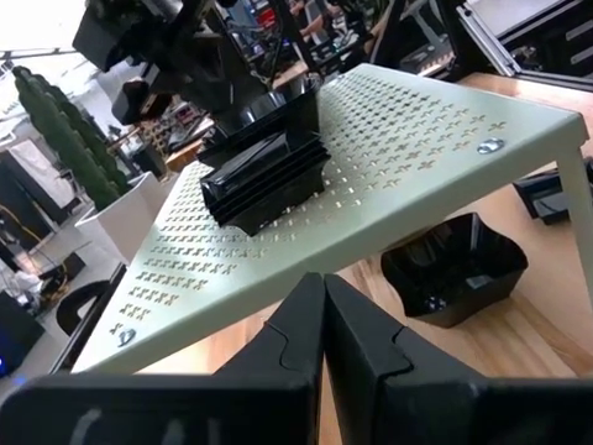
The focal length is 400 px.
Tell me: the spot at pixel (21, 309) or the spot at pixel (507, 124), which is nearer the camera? The spot at pixel (507, 124)
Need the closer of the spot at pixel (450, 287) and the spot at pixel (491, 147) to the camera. The spot at pixel (491, 147)
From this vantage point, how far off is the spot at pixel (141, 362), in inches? 7.1 in
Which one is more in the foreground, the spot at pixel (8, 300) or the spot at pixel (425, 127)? The spot at pixel (425, 127)
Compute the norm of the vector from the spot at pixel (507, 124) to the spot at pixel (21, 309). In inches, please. 169.0 in
